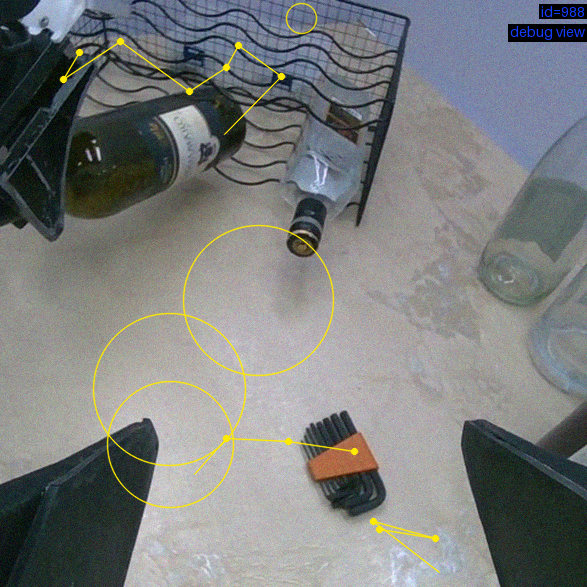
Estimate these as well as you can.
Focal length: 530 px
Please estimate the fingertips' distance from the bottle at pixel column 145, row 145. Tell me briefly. The distance from the fingertips to the bottle at pixel column 145, row 145 is 337 mm.
